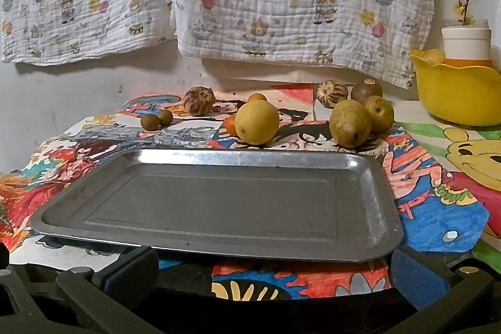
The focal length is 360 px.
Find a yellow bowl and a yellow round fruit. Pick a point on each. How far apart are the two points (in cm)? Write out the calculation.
Yellow bowl: pixel (467, 96), depth ≈ 45.8 cm
Yellow round fruit: pixel (256, 118), depth ≈ 43.6 cm
Offset across the image ≈ 30.1 cm
Depth offset = 45.8 − 43.6 = 2.2 cm
Total distance = √(offset across the image² + depth offset²) = √(30.1² + 2.2²) = 30.2 cm
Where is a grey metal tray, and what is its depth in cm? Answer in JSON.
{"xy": [229, 203], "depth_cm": 32.1}
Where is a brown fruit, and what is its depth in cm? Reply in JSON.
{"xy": [371, 85], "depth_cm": 58.9}
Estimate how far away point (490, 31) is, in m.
0.452
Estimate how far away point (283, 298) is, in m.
0.204
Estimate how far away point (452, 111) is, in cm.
49.0
